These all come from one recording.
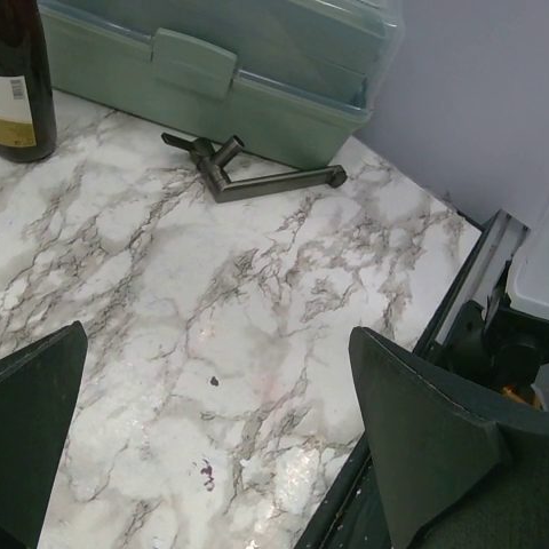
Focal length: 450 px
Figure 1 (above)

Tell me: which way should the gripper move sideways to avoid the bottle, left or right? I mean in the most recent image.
right

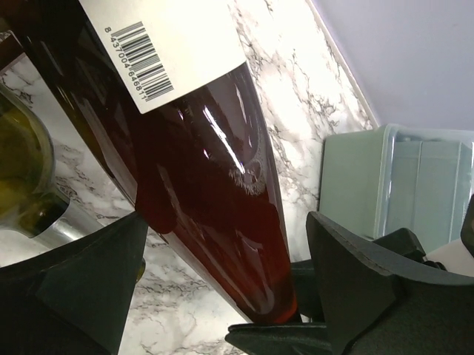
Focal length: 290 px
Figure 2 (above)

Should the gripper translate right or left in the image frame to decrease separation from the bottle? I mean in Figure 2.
left

